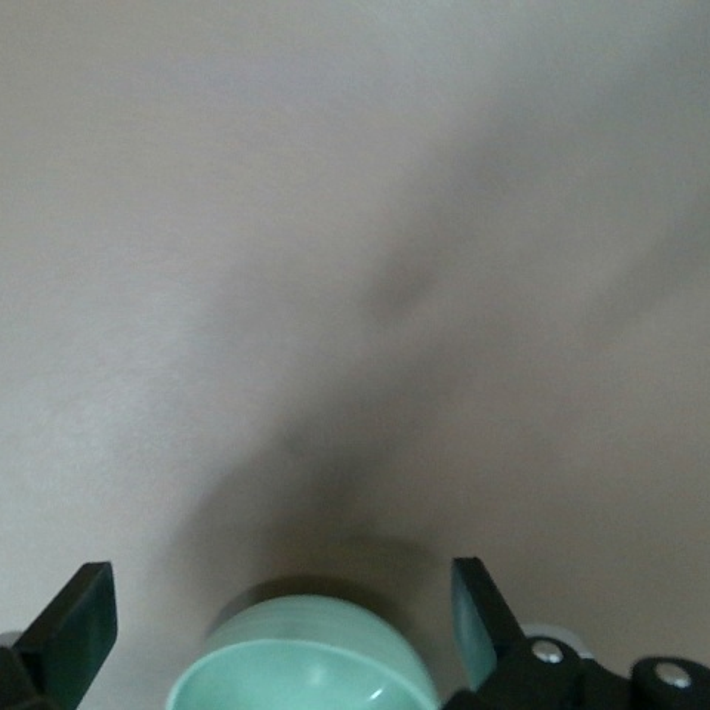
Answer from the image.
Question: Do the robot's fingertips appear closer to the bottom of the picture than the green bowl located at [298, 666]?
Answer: No.

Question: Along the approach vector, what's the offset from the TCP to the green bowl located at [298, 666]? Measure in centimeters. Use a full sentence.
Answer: The fingertips would draw level with the green bowl located at [298, 666] after a forward move of 12.0 centimeters.

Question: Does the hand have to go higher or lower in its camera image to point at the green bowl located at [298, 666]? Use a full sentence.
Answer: In image space, the end effector points at the green bowl located at [298, 666] after moving down.

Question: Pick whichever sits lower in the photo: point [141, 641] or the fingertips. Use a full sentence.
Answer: Point [141, 641] is lower in the photo.

